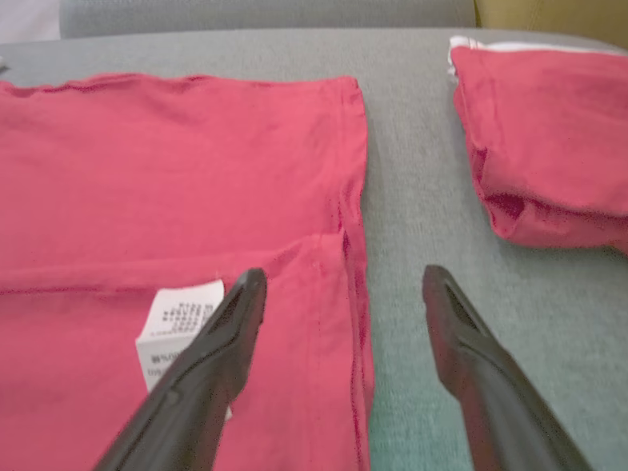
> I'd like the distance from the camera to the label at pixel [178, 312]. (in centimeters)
approximately 14.9 centimeters
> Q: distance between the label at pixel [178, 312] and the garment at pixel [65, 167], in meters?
approximately 0.124 meters
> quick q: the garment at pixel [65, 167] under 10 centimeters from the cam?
no
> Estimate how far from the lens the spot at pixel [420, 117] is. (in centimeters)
approximately 23.6 centimeters
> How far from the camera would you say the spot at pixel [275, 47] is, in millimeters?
approximately 304 millimeters
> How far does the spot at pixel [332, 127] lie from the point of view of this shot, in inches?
approximately 8.4 inches
